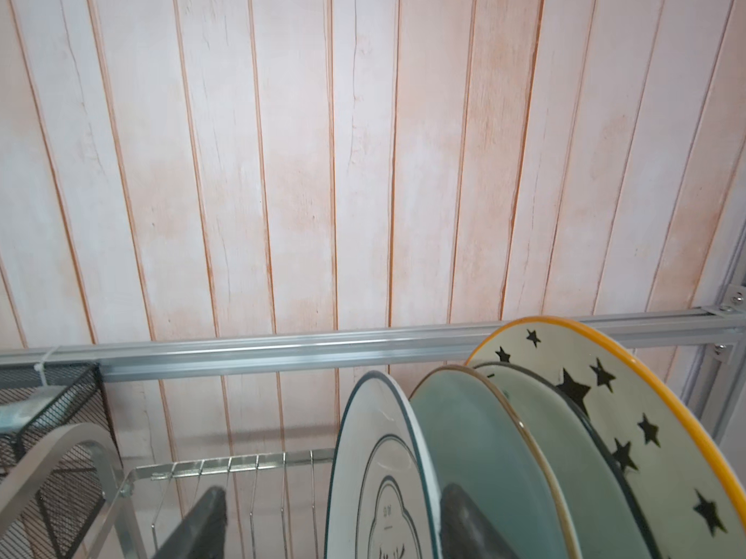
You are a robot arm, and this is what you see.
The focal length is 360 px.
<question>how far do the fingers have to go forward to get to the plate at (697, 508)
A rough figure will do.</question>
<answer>Around 2 centimeters forward.</answer>
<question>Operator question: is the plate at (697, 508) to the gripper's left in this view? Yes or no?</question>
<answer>No.</answer>
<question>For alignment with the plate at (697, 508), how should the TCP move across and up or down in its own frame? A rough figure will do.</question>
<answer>You'd move 13 centimeters right and 3 centimeters down.</answer>
